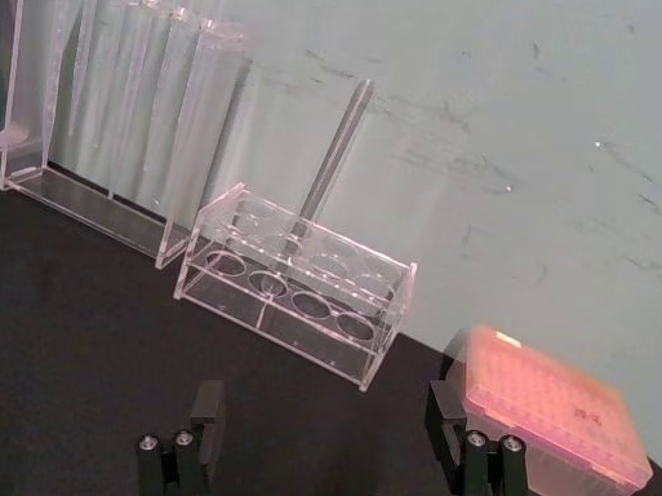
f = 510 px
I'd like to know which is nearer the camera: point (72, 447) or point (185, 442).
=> Point (72, 447) and point (185, 442) differ in depth, and the closer of them is point (185, 442).
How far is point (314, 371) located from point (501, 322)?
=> The segment joining point (314, 371) and point (501, 322) has a length of 0.163 m.
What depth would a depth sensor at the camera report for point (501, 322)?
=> Relative to the camera, point (501, 322) sits at a depth of 0.419 m.
